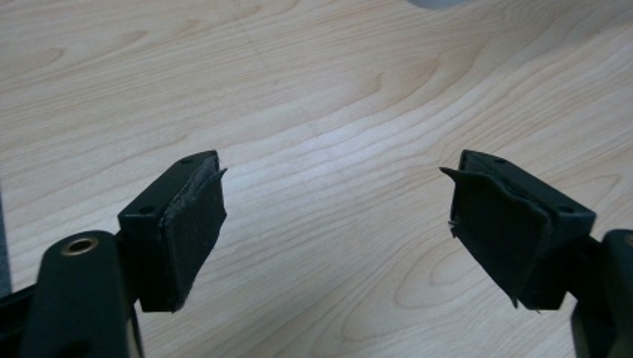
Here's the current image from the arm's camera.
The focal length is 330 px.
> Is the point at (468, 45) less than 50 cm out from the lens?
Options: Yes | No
Yes
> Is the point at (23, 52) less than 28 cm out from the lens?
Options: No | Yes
Yes
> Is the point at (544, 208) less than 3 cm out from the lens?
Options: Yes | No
No
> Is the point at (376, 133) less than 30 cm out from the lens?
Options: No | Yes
Yes
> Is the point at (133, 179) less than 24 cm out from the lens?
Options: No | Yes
Yes
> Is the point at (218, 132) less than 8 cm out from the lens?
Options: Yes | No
No
